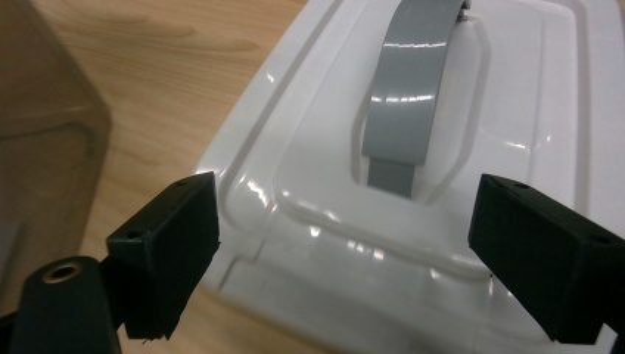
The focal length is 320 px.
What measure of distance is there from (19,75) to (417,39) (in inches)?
9.55

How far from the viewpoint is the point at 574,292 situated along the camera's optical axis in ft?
0.198

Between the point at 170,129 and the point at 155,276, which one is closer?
the point at 155,276

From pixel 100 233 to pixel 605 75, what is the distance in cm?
25.8

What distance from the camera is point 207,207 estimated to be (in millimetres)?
82

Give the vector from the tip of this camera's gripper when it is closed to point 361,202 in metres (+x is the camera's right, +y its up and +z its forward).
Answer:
(0.013, -0.005, 0.027)

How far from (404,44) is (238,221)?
0.099 metres

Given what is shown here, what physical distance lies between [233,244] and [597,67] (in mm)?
204

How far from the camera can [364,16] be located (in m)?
0.205

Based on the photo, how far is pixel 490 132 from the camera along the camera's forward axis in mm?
153

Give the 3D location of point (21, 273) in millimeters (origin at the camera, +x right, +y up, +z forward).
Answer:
(-124, -41, 136)

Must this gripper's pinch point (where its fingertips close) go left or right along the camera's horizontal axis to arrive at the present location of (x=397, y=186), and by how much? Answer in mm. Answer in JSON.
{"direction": "right", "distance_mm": 26}

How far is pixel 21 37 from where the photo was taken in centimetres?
22.6

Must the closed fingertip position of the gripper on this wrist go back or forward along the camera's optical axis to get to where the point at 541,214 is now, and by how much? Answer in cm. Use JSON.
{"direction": "back", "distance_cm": 4.6}

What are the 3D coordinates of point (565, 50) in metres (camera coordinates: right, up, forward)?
(0.140, 0.069, 0.175)

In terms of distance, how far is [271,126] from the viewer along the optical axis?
0.540 ft

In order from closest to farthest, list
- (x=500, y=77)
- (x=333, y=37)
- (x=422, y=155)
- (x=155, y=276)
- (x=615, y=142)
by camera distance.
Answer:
(x=155, y=276) < (x=422, y=155) < (x=615, y=142) < (x=500, y=77) < (x=333, y=37)

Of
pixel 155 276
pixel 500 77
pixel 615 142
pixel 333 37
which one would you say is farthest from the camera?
pixel 333 37

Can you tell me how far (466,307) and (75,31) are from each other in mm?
290

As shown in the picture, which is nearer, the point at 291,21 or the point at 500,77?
the point at 500,77

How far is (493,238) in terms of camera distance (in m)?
0.082

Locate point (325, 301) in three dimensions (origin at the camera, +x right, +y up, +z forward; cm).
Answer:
(0.5, -4.7, 12.0)

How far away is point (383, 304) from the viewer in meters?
0.118

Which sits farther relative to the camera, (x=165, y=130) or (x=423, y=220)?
(x=165, y=130)

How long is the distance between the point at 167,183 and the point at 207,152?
0.078 ft

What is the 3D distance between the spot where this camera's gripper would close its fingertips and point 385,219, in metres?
0.033

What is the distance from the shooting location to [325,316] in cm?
11.8
